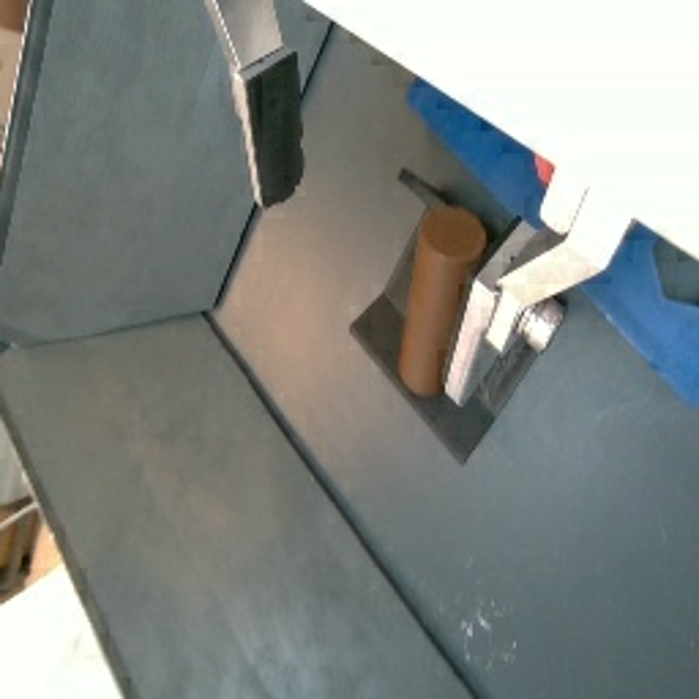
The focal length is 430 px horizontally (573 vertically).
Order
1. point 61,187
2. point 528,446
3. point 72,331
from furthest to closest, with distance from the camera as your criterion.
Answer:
1. point 72,331
2. point 61,187
3. point 528,446

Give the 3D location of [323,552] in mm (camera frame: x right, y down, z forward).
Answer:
(-16, 138, 384)

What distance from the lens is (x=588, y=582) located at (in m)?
0.304

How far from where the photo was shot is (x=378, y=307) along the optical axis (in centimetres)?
35.8

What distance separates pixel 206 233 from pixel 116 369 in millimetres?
147

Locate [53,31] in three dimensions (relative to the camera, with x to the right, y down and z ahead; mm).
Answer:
(-243, -201, 356)

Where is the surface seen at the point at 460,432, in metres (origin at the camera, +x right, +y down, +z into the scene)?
(0.088, 0.047, 0.317)

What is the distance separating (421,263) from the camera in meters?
0.261

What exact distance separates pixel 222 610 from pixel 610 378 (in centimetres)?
33.5

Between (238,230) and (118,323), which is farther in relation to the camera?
(118,323)

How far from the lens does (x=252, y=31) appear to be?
135 millimetres

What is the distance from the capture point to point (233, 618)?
1.194 ft

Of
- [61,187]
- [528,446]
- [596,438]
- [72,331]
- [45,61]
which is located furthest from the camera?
[72,331]

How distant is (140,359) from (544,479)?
15.74 inches

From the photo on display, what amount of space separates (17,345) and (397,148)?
0.437 metres

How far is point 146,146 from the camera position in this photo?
0.398 meters

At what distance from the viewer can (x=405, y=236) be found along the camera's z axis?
35.8 cm

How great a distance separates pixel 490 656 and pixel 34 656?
1.205 ft

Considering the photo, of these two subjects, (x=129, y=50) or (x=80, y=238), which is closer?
(x=129, y=50)

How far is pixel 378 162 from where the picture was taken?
1.202 ft

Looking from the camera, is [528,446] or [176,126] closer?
[528,446]

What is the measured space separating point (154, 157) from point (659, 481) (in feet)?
1.496

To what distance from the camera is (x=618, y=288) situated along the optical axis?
0.243 metres
